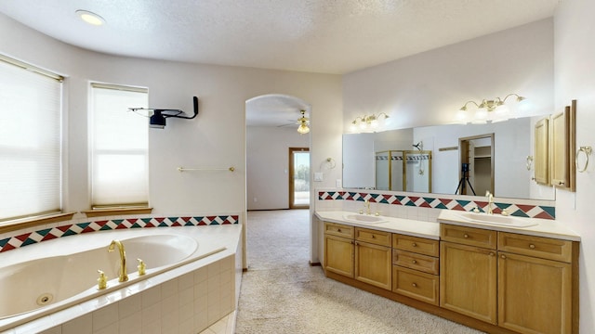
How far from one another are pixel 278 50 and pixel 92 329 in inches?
103

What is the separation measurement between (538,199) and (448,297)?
115cm

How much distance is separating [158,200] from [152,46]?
168 centimetres

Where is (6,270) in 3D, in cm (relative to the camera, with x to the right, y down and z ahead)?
(-208, 74, 171)

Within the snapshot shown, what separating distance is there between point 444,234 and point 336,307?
3.92 ft

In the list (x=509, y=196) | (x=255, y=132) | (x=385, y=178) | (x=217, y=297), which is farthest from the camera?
(x=255, y=132)

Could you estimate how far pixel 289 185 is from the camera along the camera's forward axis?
7.32 m

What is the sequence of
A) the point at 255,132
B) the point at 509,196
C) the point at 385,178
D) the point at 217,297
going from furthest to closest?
the point at 255,132
the point at 385,178
the point at 509,196
the point at 217,297

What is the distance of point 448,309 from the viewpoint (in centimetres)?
204

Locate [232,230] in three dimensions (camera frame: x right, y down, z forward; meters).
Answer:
(-0.73, 0.71, 2.68)

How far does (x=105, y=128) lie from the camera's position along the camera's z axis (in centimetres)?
269

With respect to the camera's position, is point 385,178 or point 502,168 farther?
point 385,178

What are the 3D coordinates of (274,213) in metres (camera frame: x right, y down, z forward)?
(-0.63, 1.30, 6.60)

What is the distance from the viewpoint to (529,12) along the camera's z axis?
6.47 ft

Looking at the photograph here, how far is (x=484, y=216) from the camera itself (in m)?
2.18

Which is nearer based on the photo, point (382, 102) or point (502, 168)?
point (502, 168)

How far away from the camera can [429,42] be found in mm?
2434

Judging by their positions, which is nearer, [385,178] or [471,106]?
[471,106]

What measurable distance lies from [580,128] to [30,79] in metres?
4.37

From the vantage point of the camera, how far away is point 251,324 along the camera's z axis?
2.03 meters

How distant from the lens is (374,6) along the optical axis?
6.13 ft

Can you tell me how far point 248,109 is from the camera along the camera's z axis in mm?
5090

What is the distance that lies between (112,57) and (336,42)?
246 cm
